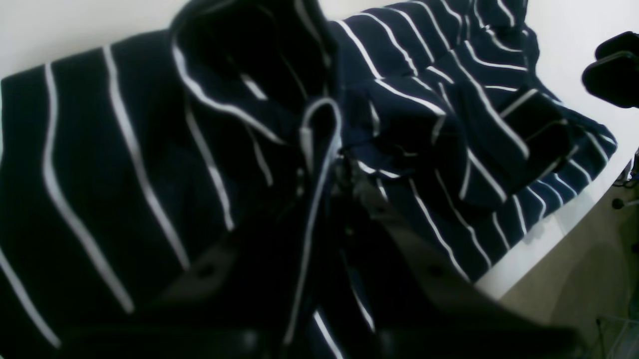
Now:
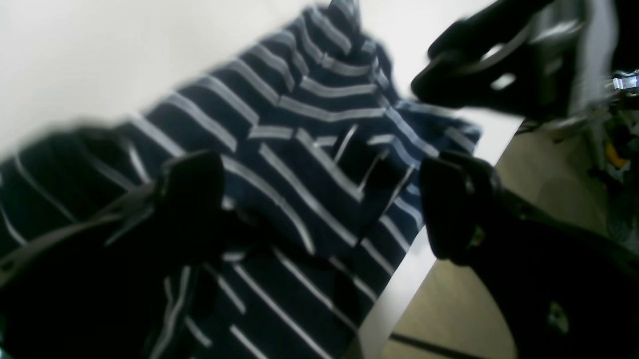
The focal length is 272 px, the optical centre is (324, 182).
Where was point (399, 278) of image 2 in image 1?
[510, 259]
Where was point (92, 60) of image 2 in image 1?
out of view
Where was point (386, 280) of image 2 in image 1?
[503, 253]
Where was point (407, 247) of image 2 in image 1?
[525, 231]
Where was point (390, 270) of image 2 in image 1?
[507, 245]
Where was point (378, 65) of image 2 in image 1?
[537, 47]
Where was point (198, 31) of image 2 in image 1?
out of view
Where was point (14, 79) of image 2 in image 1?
out of view
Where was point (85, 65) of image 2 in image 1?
out of view
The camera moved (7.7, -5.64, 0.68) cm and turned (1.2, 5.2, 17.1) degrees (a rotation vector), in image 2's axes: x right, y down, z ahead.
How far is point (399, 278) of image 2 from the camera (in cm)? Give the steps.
Match in image 1: (510, 259)
Lens distortion: small
With the camera's turn undone = (510, 259) rotated by (-1.2, -5.2, -17.1) degrees = (491, 209)
Parallax in x = 491 − 399 = 92 px
Pixels from centre = 491 − 324 = 167 px
Depth = (focal length × move right − pixels from centre × move ahead) / parallax = (272 × 7.7 − 167 × 0.68) / 92 = (2094.4 − 113.56) / 92 = 1980.84 / 92 = 21.5 cm
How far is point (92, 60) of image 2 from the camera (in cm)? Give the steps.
Match in image 1: out of view, so can't triangulate
Depth by eye ≈ 17.3 cm
